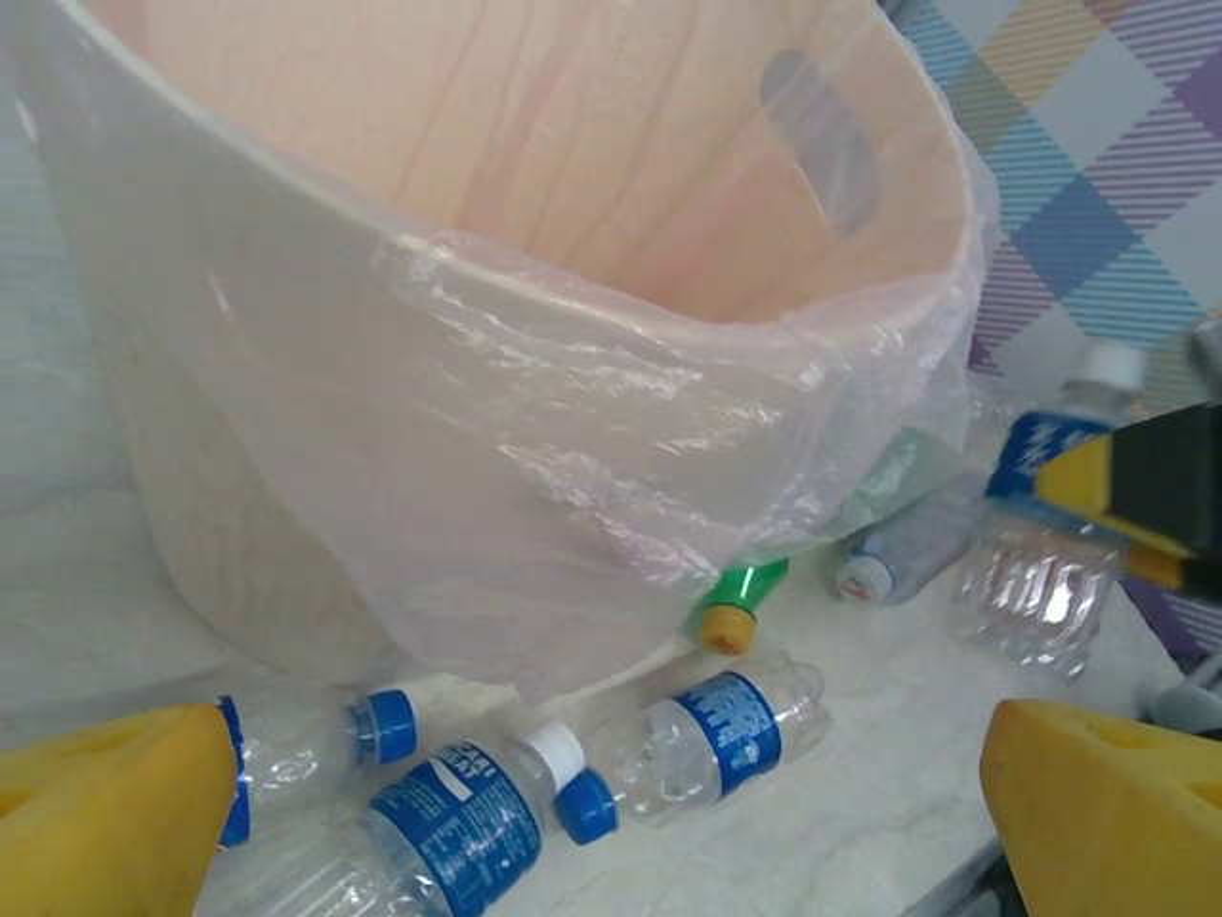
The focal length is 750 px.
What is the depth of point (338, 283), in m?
0.115
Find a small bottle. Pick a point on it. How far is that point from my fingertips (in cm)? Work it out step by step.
Where the fingertips would meet: pixel (606, 744), depth ≈ 9.3 cm
Small bottle: pixel (673, 759), depth ≈ 35.8 cm
Forward = object depth − fingertip depth = 35.8 − 9.3 = 26.5 cm
Right of the fingertips ≈ 3.4 cm
Down from the fingertips ≈ 10.8 cm
Distance = √(forward² + right² + down²) = √(26.5² + 3.4² + 10.8²) = 28.8 cm
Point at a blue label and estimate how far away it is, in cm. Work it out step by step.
Position in the image: (455, 807)
Edges: (422, 859), (516, 787)
Apparent size = √((516 − 422)² + (859 − 787)²) = 118 px
Actual size ≈ 4.4 cm
Depth = focal length × actual size ÷ apparent size = 750 × 4.4 ÷ 118 = 28.0 cm
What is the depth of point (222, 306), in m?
0.122
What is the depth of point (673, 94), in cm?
32.6
